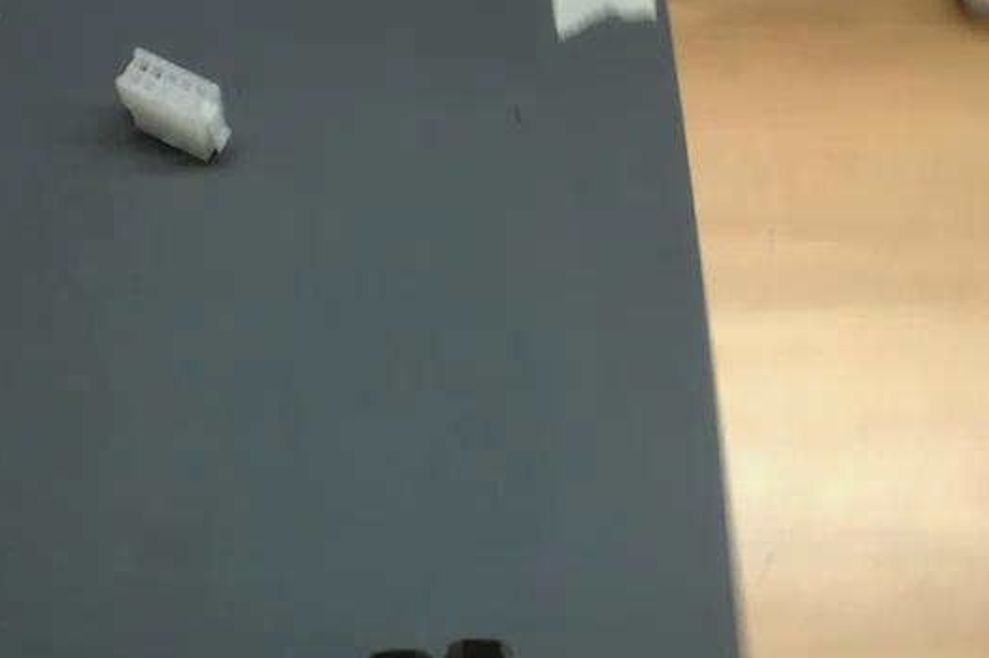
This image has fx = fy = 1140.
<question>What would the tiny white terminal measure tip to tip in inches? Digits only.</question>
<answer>1.3</answer>
